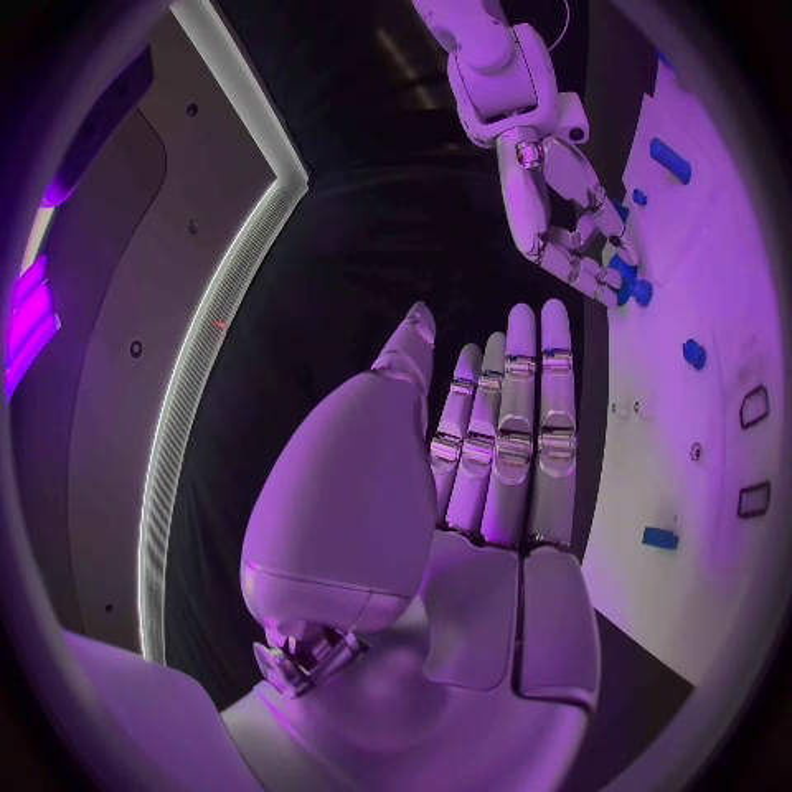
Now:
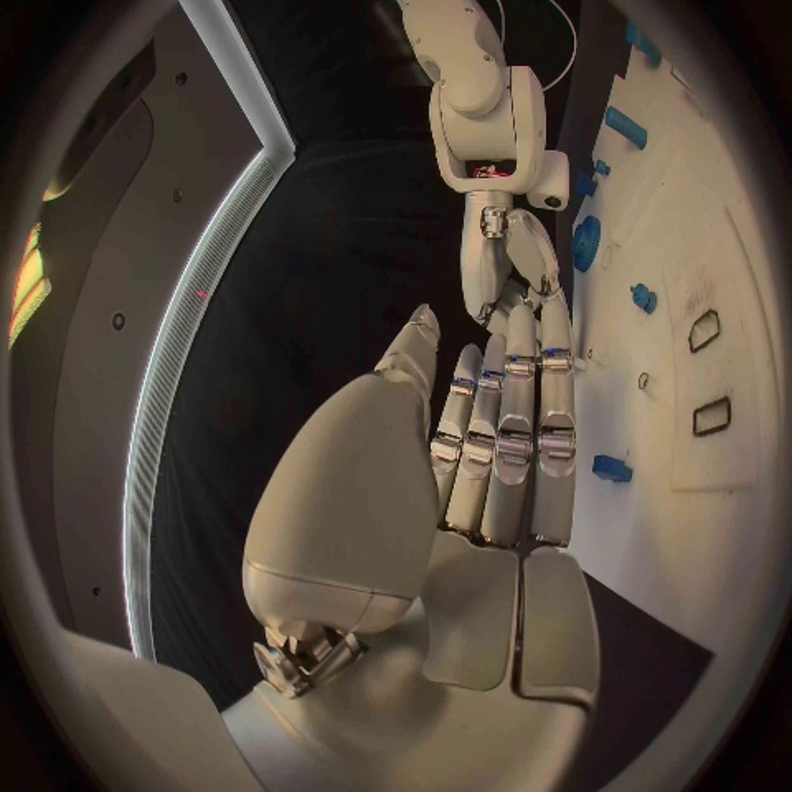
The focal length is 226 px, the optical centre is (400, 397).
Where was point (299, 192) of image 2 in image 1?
[313, 221]
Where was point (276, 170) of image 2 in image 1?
[290, 200]
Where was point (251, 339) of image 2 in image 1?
[268, 371]
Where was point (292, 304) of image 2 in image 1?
[310, 337]
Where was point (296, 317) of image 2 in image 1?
[313, 350]
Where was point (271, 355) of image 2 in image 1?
[289, 389]
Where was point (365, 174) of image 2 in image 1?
[379, 201]
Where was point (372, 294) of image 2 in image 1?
[391, 326]
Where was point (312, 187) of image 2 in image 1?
[326, 216]
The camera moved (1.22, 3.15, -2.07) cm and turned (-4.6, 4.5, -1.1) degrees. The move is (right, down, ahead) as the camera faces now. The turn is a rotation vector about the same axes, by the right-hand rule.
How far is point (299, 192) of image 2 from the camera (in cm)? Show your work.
In image 1: (313, 221)
Lens distortion: too large to triangulate
Depth by eye ≈ 90.9 cm
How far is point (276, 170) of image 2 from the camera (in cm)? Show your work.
In image 1: (290, 200)
Lens distortion: too large to triangulate
Depth by eye ≈ 99.2 cm
